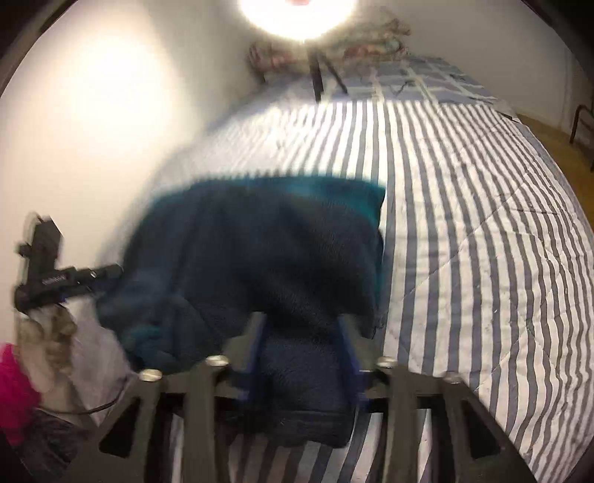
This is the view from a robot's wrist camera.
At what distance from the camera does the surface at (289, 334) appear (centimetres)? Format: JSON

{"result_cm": 14.3}

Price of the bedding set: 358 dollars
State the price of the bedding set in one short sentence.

The bedding set costs 358 dollars.

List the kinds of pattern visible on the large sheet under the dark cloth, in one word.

Stripes

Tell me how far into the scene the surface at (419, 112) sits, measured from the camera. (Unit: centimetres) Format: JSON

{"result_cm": 35.1}

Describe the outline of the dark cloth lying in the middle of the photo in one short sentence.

It is roughly rectangular, with uneven, rumpled edges.

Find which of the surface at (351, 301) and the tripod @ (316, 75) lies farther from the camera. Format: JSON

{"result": "tripod @ (316, 75)"}

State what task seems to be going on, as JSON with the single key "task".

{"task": "folding or handling a piece of cloth on a bed"}

